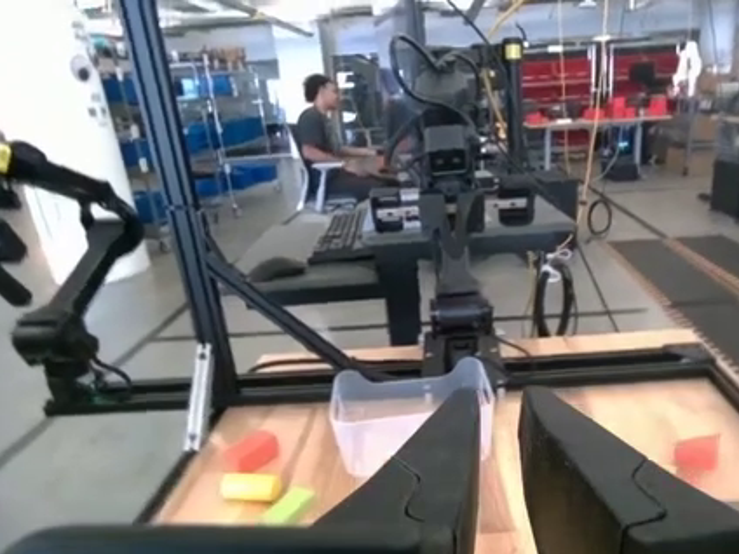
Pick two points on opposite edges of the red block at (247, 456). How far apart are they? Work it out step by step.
Actual size ≈ 6.5 cm
Endpoints: (229, 468), (276, 438)
Size in the image = √((276 − 229)² + (468 − 438)²) = 56 px
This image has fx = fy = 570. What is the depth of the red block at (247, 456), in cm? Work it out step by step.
Depth = focal length × actual size / size in the image = 570 × 6.5 / 56 = 66.2 cm
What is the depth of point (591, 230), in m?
4.63
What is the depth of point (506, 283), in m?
3.56
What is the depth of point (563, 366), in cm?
86.9
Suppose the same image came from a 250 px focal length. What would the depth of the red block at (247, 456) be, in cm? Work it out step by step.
Depth = focal length × actual size / size in the image = 250 × 6.5 / 56 = 29.0 cm
